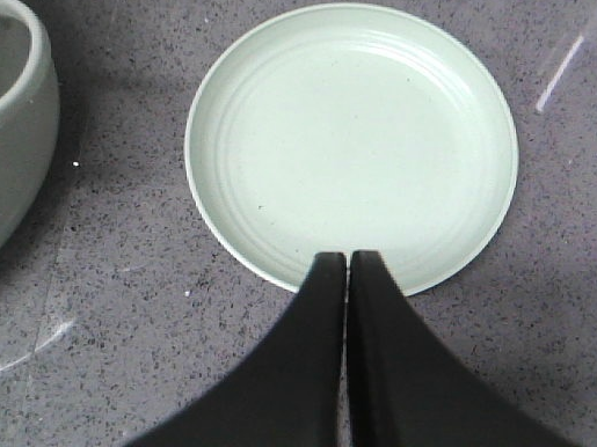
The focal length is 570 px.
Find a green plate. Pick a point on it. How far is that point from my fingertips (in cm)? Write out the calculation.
Where the fingertips would meet: at (351, 295), depth ≈ 12.0 cm
Green plate: at (348, 129), depth ≈ 36.7 cm
Forward = object depth − fingertip depth = 36.7 − 12.0 = 24.7 cm
Right of the fingertips ≈ -0.2 cm
Down from the fingertips ≈ -4.5 cm
Total distance = √(forward² + right² + down²) = √(24.7² + (-0.2)² + (-4.5)²) = 25.1 cm
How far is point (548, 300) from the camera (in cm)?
33.9
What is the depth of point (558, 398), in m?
0.317
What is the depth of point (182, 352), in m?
0.313
